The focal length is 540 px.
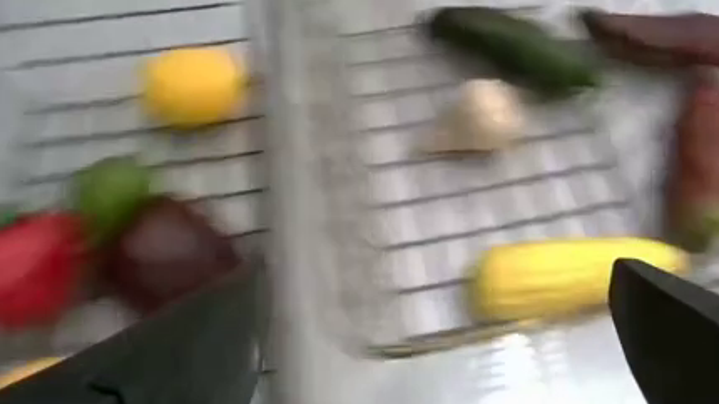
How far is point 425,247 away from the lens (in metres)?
0.331

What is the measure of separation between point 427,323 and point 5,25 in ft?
1.312

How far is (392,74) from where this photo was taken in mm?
392

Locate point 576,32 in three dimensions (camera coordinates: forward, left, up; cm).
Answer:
(39.8, -16.3, 12.8)

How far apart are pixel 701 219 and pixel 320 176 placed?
0.750ft

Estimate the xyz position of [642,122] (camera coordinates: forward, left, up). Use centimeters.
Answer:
(36.0, -19.4, 5.4)

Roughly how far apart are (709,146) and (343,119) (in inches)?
9.11

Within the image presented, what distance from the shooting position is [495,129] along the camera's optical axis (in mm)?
333

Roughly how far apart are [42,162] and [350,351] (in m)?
0.246

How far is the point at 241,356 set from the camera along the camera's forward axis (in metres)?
0.092

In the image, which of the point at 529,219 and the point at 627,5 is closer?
the point at 529,219

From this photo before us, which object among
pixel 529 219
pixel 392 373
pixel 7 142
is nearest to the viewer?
pixel 392 373

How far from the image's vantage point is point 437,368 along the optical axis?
11.79 inches

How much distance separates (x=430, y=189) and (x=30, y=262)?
222mm

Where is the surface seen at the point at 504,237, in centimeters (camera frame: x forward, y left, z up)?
(33.0, -8.9, -2.2)

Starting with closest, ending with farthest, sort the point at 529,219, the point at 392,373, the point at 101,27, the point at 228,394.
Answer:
the point at 228,394 < the point at 392,373 < the point at 529,219 < the point at 101,27

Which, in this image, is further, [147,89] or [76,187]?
[147,89]

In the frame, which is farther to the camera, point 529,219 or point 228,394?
point 529,219

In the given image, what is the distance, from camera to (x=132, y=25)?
43.0 cm

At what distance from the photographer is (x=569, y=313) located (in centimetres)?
29.0

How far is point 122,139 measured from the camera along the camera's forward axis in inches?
15.03

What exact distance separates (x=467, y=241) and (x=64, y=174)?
268 mm

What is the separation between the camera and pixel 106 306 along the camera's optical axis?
329 mm
